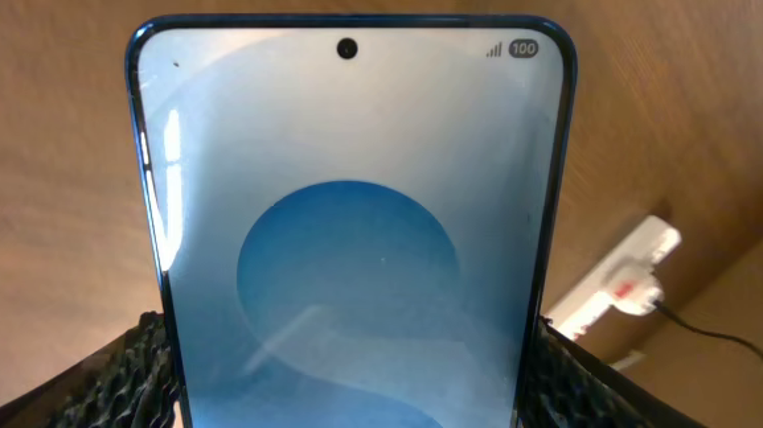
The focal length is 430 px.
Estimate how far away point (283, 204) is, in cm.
7.8
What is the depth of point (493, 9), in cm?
24.5
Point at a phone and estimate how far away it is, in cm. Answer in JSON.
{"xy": [351, 136], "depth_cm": 7.4}
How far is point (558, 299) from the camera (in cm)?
51.0
